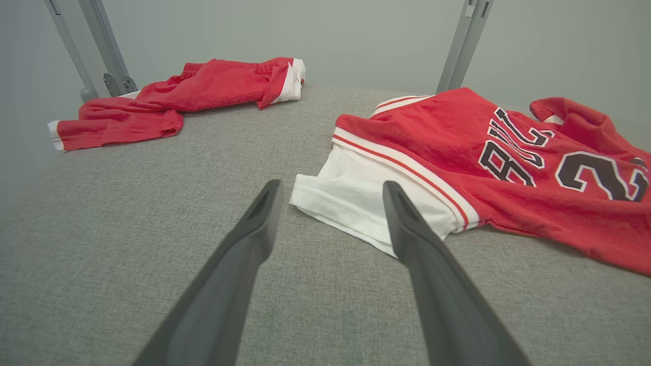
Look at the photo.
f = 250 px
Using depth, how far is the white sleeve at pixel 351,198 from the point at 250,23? approximately 66 cm
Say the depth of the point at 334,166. approximately 24 cm
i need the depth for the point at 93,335 approximately 14 cm
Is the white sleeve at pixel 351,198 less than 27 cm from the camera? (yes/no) yes
